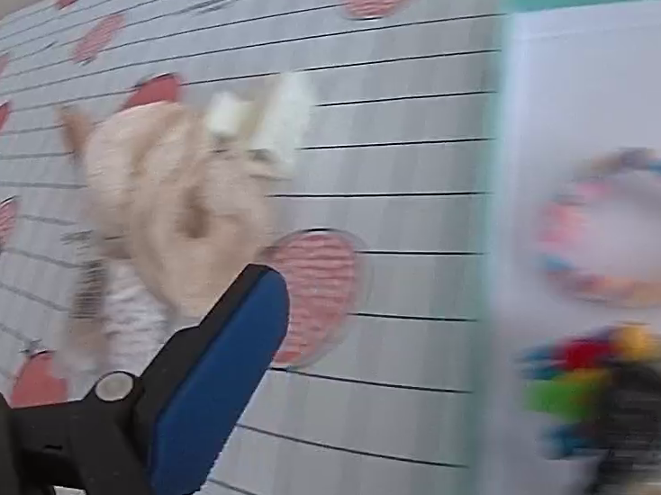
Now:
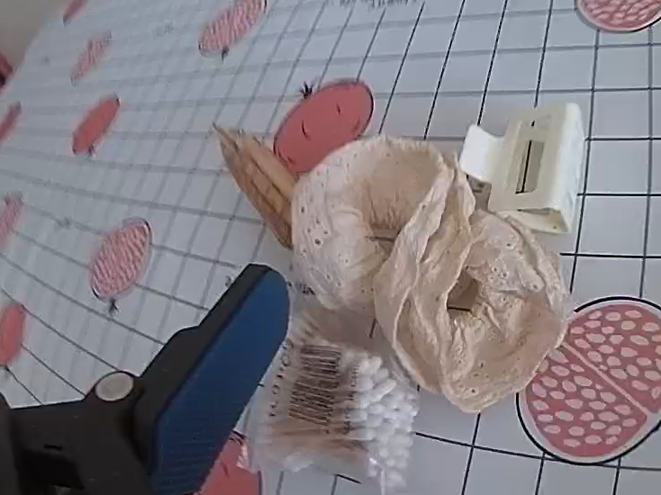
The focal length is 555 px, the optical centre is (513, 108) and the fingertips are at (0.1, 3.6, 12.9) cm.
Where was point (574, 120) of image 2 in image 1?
[297, 84]
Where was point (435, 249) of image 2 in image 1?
[170, 180]
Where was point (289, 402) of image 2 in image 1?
[74, 309]
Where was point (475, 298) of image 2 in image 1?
[207, 225]
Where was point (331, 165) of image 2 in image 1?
[112, 120]
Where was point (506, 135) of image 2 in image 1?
[253, 100]
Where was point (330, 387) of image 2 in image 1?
[94, 291]
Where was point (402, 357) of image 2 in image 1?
[140, 263]
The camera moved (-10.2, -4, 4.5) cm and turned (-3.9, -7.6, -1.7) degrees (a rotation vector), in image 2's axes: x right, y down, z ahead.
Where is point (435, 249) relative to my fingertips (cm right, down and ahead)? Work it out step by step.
Match in image 1: (170, 180)
Lens distortion: too large to triangulate
Estimated depth ≈ 19.8 cm
Right of the camera ≈ -2.9 cm
Down from the camera ≈ 5.2 cm
Offset = (right, down, depth) - fingertips = (-2.9, 5.2, 19.8) - (0.1, 3.6, 12.9) = (-3.0, 1.6, 6.9) cm
Would closing now pinch that exact spot? no
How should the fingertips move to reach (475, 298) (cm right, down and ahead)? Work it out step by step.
Match in image 1: (207, 225)
Lens distortion: too large to triangulate
Estimated depth ≈ 21.1 cm
Right of the camera ≈ -1.5 cm
Down from the camera ≈ 7.6 cm
Offset = (right, down, depth) - fingertips = (-1.5, 7.6, 21.1) - (0.1, 3.6, 12.9) = (-1.6, 4.0, 8.2) cm
Would closing now pinch that exact spot? no
